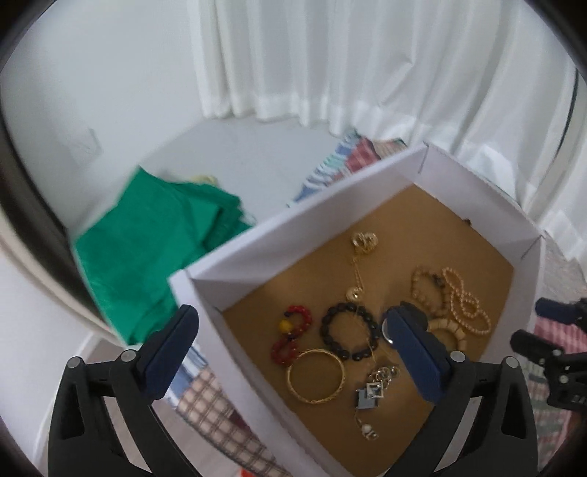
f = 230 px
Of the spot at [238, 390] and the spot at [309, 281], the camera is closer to the spot at [238, 390].
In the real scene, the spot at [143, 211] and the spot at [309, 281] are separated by 0.327 meters, point to point.
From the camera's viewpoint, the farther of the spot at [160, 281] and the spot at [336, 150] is the spot at [336, 150].
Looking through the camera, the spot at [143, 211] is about 0.359 meters away.
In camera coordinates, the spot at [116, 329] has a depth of 0.232 meters.
